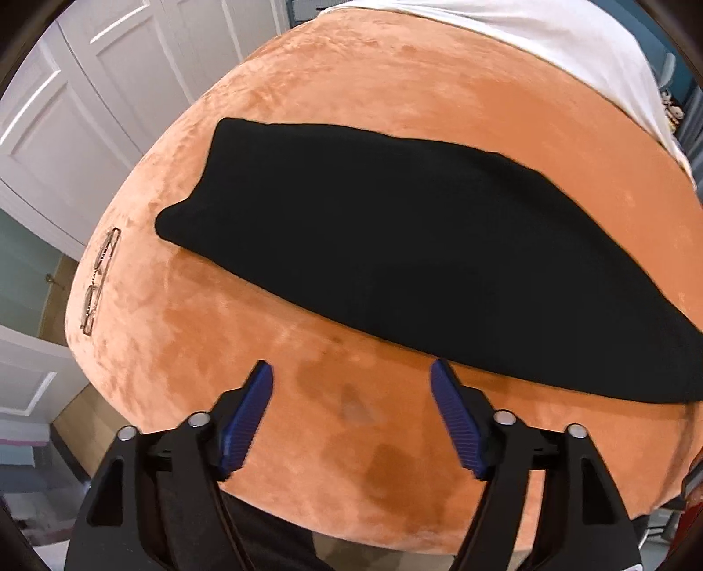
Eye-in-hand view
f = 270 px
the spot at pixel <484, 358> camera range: 18.8cm
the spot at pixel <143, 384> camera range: 18.4cm
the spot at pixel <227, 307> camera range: 20.6cm
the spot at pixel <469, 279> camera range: 20.3cm
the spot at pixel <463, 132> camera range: 27.9cm
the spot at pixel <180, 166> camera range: 26.5cm
